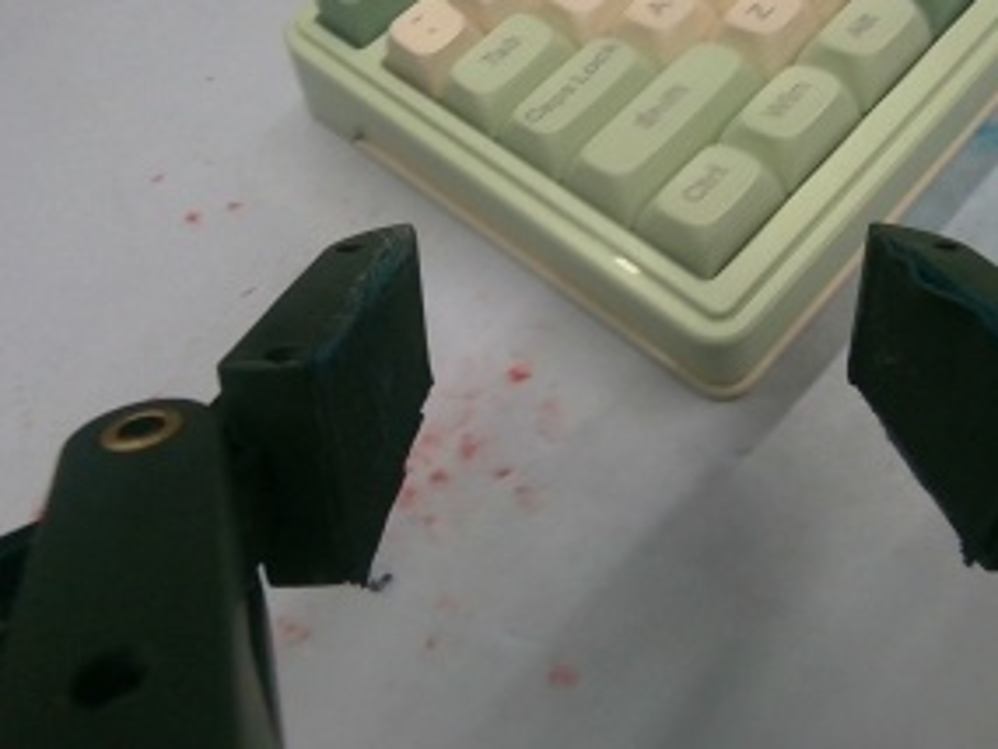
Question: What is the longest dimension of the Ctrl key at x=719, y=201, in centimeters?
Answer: ~2.3 cm

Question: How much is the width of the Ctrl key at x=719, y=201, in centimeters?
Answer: ~1.6 cm

